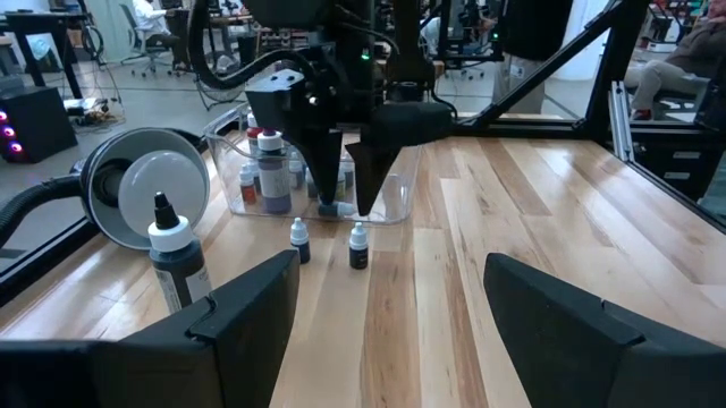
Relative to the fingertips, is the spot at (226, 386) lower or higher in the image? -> lower
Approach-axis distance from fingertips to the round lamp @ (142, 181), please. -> 25 centimeters
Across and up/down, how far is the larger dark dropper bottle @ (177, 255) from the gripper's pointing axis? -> 14 centimeters to the left, then 6 centimeters down
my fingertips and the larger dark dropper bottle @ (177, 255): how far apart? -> 21 centimeters
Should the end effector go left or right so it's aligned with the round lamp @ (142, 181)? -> left
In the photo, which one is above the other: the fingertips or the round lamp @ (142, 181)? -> the round lamp @ (142, 181)
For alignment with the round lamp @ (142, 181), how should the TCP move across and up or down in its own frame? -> 23 centimeters to the left, then 4 centimeters down
